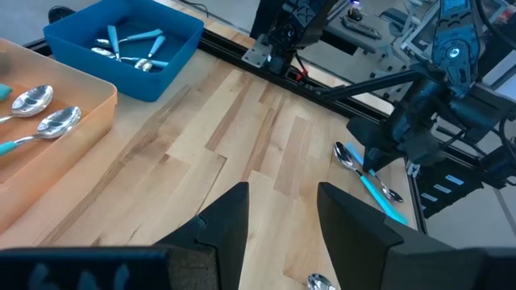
Question: fingertips to the teal handle located at (375, 192) under 1 m? Answer yes or no.
Answer: Yes.

Question: how far do I still have to push forward to be even with the spoon located at (31, 103)
Answer: 0.263 m.

Question: sideways offset the spoon located at (31, 103) vs gripper
Answer: 0.332 m left.

